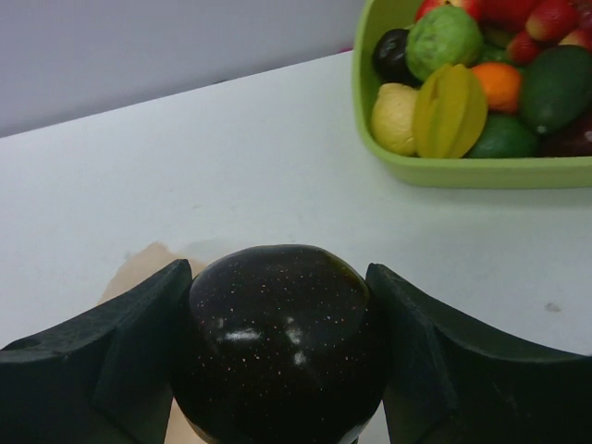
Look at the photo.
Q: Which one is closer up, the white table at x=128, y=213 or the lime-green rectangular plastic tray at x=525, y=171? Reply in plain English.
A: Measured from the camera, the closer of the white table at x=128, y=213 and the lime-green rectangular plastic tray at x=525, y=171 is the lime-green rectangular plastic tray.
